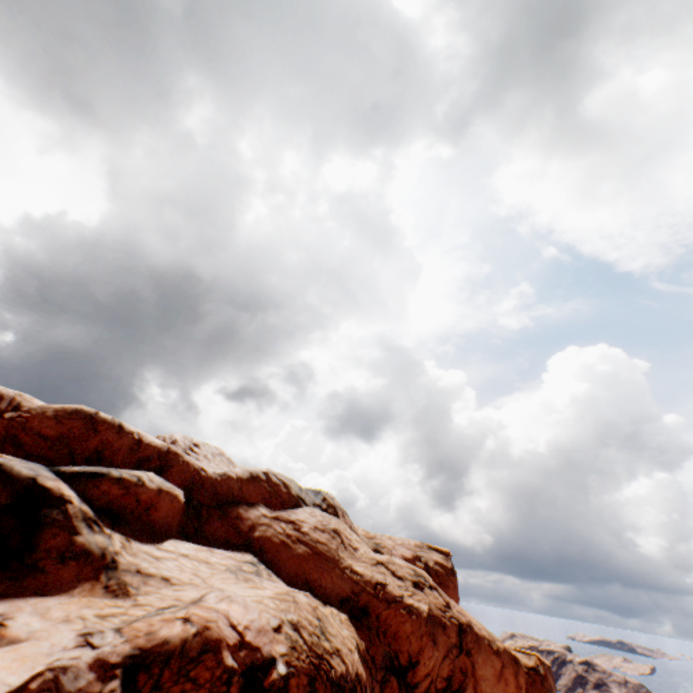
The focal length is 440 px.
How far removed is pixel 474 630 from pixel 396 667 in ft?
28.3

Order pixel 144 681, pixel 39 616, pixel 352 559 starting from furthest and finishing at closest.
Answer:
pixel 352 559 → pixel 39 616 → pixel 144 681

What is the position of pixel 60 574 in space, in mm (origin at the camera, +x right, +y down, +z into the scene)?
(-11431, 9102, 17919)

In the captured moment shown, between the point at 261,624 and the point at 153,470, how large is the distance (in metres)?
14.4

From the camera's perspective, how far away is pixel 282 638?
16969 mm

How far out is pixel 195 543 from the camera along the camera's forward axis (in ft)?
84.5

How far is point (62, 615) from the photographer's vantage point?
15920 millimetres

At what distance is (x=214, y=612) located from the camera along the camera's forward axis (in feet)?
54.4

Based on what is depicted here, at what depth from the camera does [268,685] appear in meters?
15.0

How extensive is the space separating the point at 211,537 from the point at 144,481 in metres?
5.59

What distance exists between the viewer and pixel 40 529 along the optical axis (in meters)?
19.0

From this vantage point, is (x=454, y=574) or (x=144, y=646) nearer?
(x=144, y=646)

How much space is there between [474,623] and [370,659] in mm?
11389

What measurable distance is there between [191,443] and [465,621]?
2588cm

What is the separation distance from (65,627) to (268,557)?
13.6 meters

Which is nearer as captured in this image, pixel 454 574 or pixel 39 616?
pixel 39 616

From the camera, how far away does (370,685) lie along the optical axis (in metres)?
23.2

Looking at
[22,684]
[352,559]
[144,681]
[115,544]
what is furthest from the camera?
[352,559]

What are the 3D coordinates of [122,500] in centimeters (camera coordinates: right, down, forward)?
(-1190, 815, 2366)

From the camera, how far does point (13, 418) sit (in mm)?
26001

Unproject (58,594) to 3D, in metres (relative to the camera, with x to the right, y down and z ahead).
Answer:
(-10.98, 9.43, 17.15)

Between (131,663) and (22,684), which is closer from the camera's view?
(22,684)

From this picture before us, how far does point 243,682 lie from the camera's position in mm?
14587
